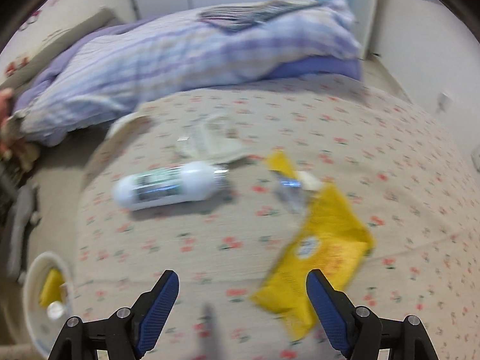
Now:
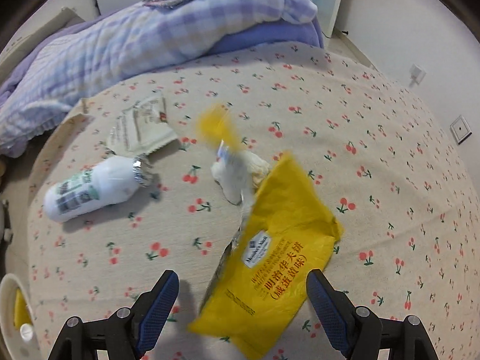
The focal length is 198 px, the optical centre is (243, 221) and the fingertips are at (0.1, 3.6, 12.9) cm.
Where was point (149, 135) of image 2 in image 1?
[224, 147]
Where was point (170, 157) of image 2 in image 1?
[241, 169]
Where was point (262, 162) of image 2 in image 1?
[317, 182]
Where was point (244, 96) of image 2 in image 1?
[298, 123]
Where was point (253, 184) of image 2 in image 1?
[308, 199]
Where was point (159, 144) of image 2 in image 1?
[234, 156]
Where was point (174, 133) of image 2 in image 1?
[246, 149]
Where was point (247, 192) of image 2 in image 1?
[302, 205]
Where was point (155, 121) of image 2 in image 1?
[224, 135]
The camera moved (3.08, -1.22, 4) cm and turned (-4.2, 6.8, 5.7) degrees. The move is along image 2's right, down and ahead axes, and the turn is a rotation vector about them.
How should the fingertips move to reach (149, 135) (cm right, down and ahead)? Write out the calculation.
In image 1: (224, 147)
Lens distortion: too large to triangulate
Depth by eye ≈ 15.5 cm
Right of the camera ≈ -8.7 cm
Down from the camera ≈ -7.9 cm
Offset = (right, down, depth) − fingertips = (-8.7, -7.9, 15.5) − (0.1, 3.6, 12.9) = (-8.8, -11.5, 2.6) cm
Would the fingertips close on that exact spot? no
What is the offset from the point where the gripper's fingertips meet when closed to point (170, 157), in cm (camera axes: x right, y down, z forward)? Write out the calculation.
In image 1: (241, 169)
Lens distortion: too large to triangulate
Depth by eye ≈ 15.9 cm
Right of the camera ≈ -6.4 cm
Down from the camera ≈ -5.6 cm
Offset = (right, down, depth) − fingertips = (-6.4, -5.6, 15.9) − (0.1, 3.6, 12.9) = (-6.5, -9.2, 3.0) cm
Would the fingertips close on that exact spot? no
